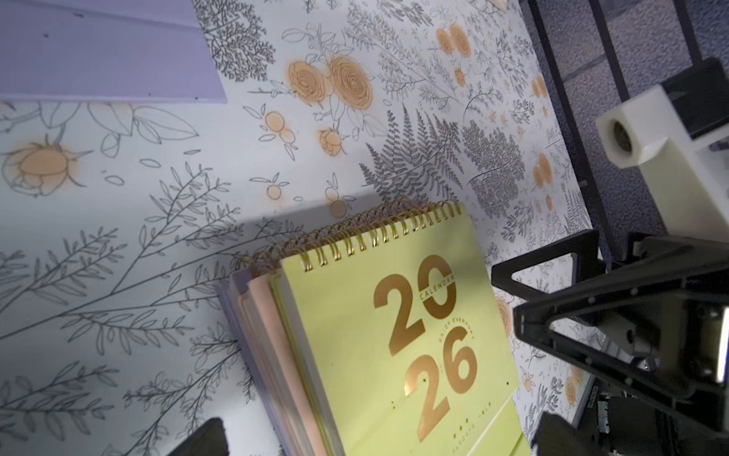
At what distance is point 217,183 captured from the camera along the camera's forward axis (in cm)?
16.7

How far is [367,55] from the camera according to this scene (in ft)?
0.89

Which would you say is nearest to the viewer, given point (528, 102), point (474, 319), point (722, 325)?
point (722, 325)

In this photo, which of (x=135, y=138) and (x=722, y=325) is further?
(x=135, y=138)

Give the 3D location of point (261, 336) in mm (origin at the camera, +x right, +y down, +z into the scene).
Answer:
(-44, 45, 139)

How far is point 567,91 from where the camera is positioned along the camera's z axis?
60.7 centimetres

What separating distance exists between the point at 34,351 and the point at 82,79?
101 millimetres

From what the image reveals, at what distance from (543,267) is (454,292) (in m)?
0.26

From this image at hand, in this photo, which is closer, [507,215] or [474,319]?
[474,319]

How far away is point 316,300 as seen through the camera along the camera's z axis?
0.14 meters

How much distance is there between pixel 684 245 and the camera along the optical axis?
0.455 ft

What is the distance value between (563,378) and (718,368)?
295 mm

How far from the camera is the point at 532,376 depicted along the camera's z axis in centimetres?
31.5

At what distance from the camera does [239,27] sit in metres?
0.20

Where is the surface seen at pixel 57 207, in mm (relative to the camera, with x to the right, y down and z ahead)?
(-116, -7, 128)

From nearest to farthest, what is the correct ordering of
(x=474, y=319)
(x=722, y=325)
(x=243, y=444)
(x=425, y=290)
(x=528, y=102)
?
(x=722, y=325) → (x=243, y=444) → (x=425, y=290) → (x=474, y=319) → (x=528, y=102)

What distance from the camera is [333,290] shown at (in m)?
0.14

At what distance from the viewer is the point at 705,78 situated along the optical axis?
14.4 centimetres

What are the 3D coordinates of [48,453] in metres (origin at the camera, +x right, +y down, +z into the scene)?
(-0.106, 0.072, 0.108)

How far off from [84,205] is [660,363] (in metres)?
0.24

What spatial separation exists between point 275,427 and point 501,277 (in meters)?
0.17

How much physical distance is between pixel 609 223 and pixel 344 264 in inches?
25.97

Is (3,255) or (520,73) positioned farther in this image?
(520,73)
